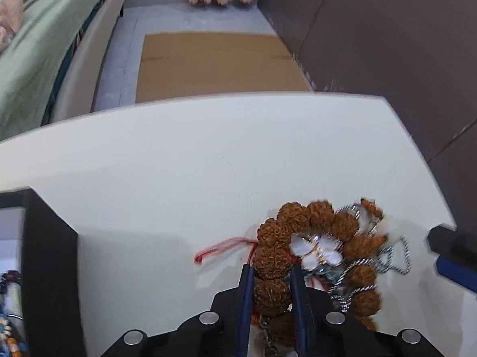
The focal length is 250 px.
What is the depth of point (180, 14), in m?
1.005
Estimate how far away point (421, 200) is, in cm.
20.4
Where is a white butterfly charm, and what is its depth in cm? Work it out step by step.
Position in the image: (315, 251)
Endpoints: (316, 236), (316, 268)
Apparent size = 268 - 236 = 32 px
Physical size ≈ 2.0 cm
Depth = focal length * physical size / apparent size = 250 * 2.0 / 32 = 15.6 cm
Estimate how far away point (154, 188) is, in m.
0.143
